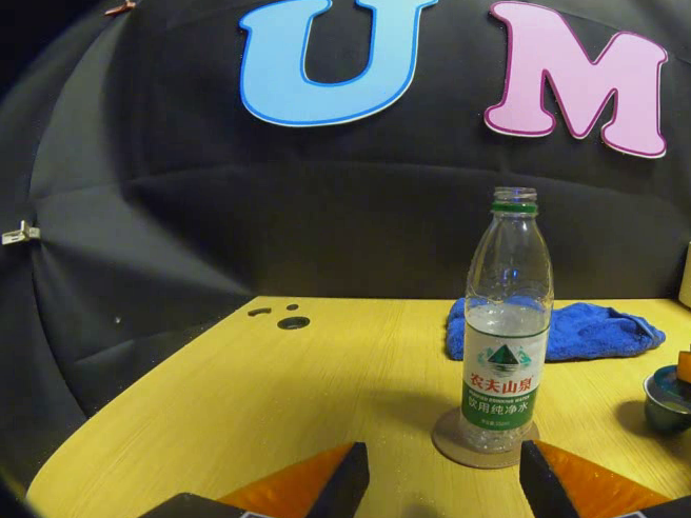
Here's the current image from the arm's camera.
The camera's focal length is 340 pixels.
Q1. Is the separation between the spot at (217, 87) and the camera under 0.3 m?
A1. Nope.

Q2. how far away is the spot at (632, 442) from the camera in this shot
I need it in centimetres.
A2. 16.5 cm.

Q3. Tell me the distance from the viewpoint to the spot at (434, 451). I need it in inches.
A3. 8.8 in.

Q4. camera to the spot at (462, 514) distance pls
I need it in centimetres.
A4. 15.2 cm.

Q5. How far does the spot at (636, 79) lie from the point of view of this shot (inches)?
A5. 13.1 in.

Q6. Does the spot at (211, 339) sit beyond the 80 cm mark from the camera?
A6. Nope.

